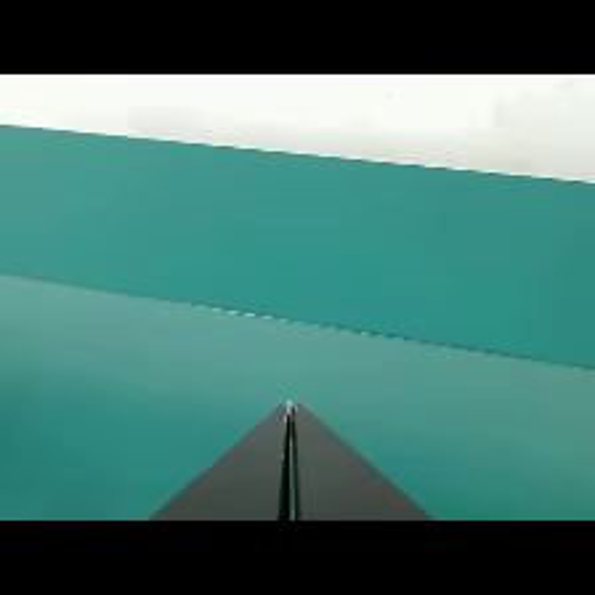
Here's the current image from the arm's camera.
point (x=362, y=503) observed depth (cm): 11
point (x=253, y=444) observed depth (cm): 14
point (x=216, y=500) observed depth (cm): 11
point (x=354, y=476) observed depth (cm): 12
